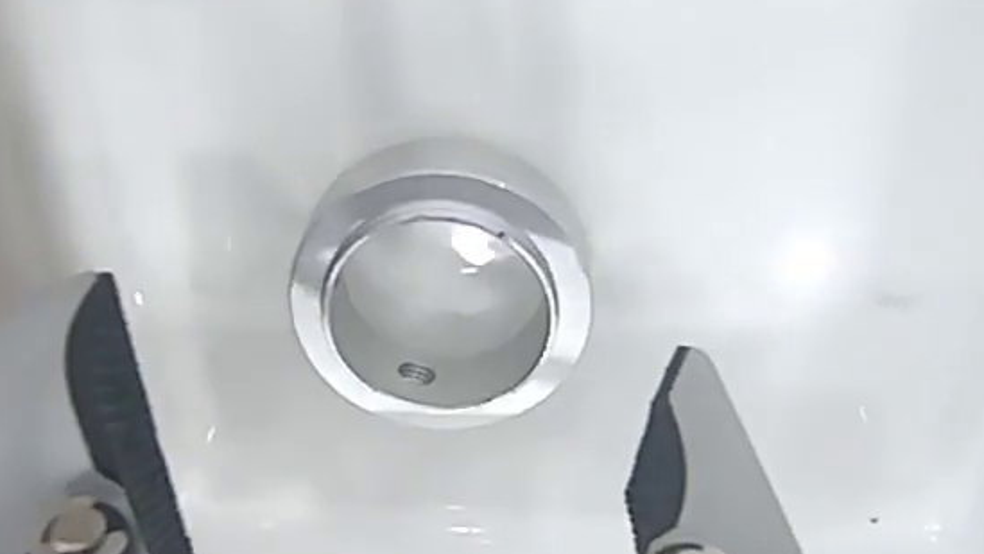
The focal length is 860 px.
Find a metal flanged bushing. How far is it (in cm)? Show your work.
Pixel: (443, 269)
Edge pixels: (291, 284), (588, 284)
Size in pixels = 588 - 291 = 297 px
Actual size ≈ 4.6 cm
Distance from the camera = focal length · actual size / size in pixels = 860 · 4.6 / 297 = 13.3 cm
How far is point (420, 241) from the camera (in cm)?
13.8
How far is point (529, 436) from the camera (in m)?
0.166
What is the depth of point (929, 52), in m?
0.121
